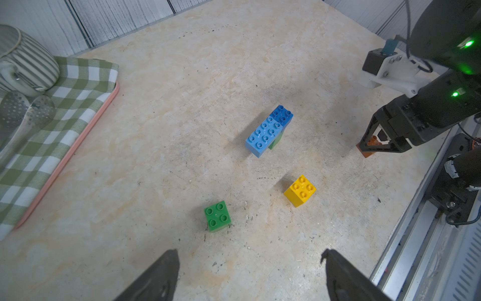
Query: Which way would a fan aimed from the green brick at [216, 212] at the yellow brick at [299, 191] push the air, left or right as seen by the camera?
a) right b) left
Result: a)
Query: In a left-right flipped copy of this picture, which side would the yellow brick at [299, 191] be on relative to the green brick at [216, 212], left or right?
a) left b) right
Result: a)
